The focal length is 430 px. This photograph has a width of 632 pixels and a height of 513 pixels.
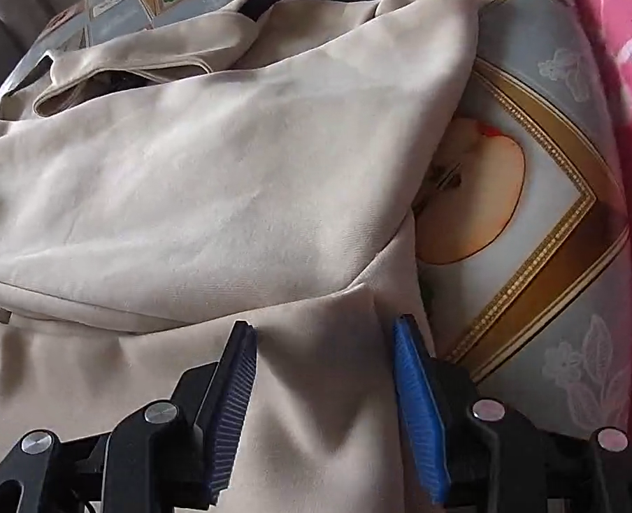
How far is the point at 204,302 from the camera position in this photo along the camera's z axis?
15.2 centimetres

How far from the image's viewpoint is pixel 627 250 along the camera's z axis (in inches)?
5.31

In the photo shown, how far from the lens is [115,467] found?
63mm

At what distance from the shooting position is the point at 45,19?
131.7 centimetres

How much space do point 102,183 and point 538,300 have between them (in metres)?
0.231

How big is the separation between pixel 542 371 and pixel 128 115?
26.5cm

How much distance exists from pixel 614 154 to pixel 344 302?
0.448 feet

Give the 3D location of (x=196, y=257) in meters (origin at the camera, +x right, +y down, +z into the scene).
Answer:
(-0.046, 0.001, 0.161)

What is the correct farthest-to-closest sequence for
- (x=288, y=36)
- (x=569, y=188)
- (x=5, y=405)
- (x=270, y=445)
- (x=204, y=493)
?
(x=288, y=36) > (x=5, y=405) > (x=569, y=188) > (x=270, y=445) > (x=204, y=493)

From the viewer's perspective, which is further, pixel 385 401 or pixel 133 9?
pixel 133 9

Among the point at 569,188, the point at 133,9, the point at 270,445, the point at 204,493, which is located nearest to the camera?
the point at 204,493

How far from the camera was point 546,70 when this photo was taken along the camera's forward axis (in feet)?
0.559

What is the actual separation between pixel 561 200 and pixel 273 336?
0.114m

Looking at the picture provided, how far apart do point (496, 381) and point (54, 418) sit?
18.4 centimetres

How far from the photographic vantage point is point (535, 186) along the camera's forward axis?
0.481 ft

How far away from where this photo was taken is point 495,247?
0.144 m

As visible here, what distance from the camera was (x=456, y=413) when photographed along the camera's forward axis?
0.266ft

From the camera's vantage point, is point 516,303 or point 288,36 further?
point 288,36

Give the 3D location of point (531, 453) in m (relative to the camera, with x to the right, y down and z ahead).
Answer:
(0.039, 0.037, 0.066)

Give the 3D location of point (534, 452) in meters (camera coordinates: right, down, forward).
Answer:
(0.040, 0.037, 0.066)

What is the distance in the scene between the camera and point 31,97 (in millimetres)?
351

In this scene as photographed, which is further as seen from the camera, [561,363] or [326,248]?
[326,248]

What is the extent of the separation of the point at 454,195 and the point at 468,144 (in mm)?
26
